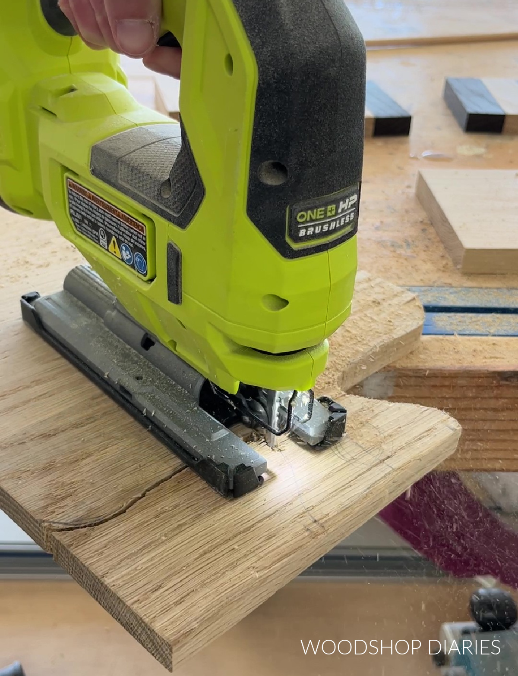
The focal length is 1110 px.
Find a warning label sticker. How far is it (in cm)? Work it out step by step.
Position in the image: (108, 226)
Edges: (66, 186), (147, 261)
Span in the image = √((147 − 66)² + (261 − 186)²) = 110 px
True span ≈ 6.3 cm
Depth = focal length × true span ÷ span in the image = 1110 × 6.3 ÷ 110 = 63.6 cm
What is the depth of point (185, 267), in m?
0.579
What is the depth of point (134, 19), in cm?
55.7
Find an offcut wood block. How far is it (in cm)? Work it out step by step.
Position in the image: (384, 114)
Edges: (366, 87), (401, 135)
Span in the image = √((401 − 366)² + (135 − 87)²) = 59 px
True span ≈ 5.3 cm
Depth = focal length × true span ÷ span in the image = 1110 × 5.3 ÷ 59 = 99.7 cm
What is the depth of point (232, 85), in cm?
52.1
